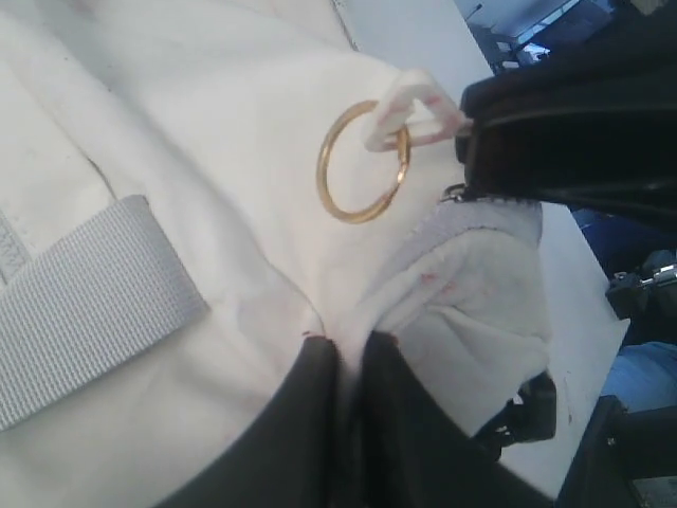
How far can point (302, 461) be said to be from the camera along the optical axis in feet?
0.230

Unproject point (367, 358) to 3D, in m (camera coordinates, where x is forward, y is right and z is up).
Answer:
(0.101, 0.006, -0.025)

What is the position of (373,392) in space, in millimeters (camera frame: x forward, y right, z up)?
(90, 6, -28)

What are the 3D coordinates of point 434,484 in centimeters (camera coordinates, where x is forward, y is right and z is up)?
(6.4, 1.2, -3.1)

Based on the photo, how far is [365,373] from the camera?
96mm

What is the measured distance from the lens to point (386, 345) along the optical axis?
0.106 m

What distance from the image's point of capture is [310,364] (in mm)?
100

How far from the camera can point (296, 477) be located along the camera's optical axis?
0.066 metres

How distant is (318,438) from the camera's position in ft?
0.257

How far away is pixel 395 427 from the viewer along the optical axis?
3.10 inches

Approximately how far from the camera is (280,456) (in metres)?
0.071

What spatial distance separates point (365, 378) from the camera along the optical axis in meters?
0.095
